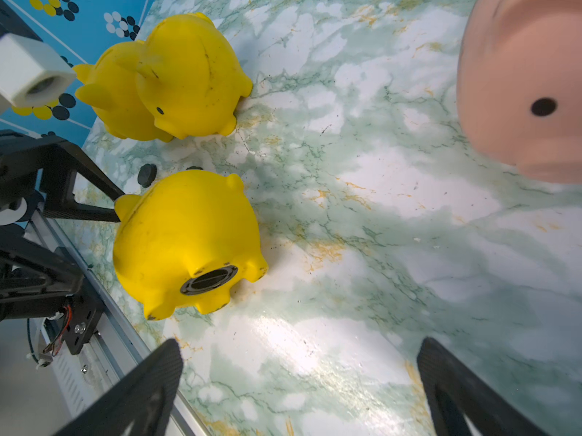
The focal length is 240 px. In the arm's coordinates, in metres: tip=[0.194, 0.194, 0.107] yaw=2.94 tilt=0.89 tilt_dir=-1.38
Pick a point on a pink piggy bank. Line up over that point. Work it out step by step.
Pink piggy bank: pixel (543, 87)
Going straight down, the gripper lands at: (352, 331)
Offset right in the image ≈ 0.102 m
Offset up in the image ≈ 0.093 m
Image right, in the arm's axes = (cos(yaw), sin(yaw)) = (cos(2.94), sin(2.94)) = (-0.980, 0.200)
Image up, in the arm's axes = (-sin(yaw), cos(yaw)) = (-0.200, -0.980)
Move = offset right · image right + offset up · image up = 0.102 · (-0.980, 0.200) + 0.093 · (-0.200, -0.980) = (-0.119, -0.071) m
Target = tip + move = (0.194, 0.194) + (-0.119, -0.071) = (0.075, 0.123) m
Distance to move = √((-0.119)² + (-0.071)²) = 0.139 m
Already lined up (within 0.02 m)? 0.139 ≥ 0.02, so no
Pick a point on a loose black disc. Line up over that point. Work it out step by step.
Loose black disc: pixel (147, 173)
Going straight down, the gripper lands at: (352, 331)
Offset right in the image ≈ -0.274 m
Offset up in the image ≈ 0.180 m
Image right, in the arm's axes = (cos(yaw), sin(yaw)) = (cos(2.94), sin(2.94)) = (-0.980, 0.200)
Image up, in the arm's axes = (-sin(yaw), cos(yaw)) = (-0.200, -0.980)
Move = offset right · image right + offset up · image up = -0.274 · (-0.980, 0.200) + 0.180 · (-0.200, -0.980) = (0.233, -0.231) m
Target = tip + move = (0.194, 0.194) + (0.233, -0.231) = (0.427, -0.037) m
Distance to move = √(0.233² + (-0.231)²) = 0.328 m
Already lined up (within 0.02 m)? 0.328 ≥ 0.02, so no
